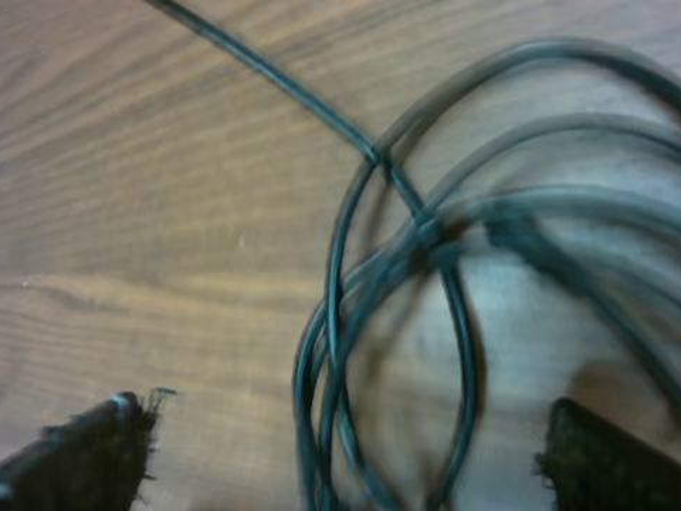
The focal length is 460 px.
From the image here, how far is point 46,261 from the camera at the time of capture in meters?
0.23

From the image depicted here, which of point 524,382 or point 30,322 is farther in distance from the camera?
point 30,322

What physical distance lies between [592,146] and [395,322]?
0.08 meters

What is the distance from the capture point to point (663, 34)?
12.3 centimetres

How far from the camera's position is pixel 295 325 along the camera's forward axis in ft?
0.54

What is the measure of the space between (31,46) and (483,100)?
25.5 centimetres

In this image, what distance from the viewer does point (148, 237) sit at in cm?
20.2

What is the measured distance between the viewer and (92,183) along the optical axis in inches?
8.76

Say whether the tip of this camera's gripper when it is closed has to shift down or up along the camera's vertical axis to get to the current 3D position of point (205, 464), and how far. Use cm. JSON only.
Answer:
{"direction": "down", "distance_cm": 4.5}

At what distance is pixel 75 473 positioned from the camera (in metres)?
0.07

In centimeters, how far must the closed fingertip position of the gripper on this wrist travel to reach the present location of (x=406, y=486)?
6.2

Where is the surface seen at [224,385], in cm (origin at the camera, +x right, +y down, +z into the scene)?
(-4.4, 4.9, 17.6)

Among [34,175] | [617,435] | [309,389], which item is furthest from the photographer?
[34,175]

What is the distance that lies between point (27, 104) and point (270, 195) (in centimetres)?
17.4

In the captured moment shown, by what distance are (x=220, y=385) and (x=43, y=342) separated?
110 mm

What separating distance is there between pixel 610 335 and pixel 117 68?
9.29 inches

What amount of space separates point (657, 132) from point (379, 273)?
0.291 feet

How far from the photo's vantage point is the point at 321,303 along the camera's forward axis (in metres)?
0.16

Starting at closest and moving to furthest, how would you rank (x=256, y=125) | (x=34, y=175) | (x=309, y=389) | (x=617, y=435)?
(x=617, y=435) → (x=309, y=389) → (x=256, y=125) → (x=34, y=175)

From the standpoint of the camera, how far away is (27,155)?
0.816 ft

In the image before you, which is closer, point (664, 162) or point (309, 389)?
point (664, 162)

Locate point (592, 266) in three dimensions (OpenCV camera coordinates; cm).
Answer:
(7.0, 0.3, 12.5)

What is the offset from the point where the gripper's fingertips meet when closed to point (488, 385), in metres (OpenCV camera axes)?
(0.041, 0.004, 0.039)

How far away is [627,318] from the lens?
120mm

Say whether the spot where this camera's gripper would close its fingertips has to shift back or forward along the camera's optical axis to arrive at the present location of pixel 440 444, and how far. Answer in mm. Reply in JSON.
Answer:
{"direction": "forward", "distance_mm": 43}

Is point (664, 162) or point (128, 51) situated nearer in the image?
point (664, 162)

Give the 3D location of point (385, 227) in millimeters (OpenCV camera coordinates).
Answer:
(15, -9, 153)
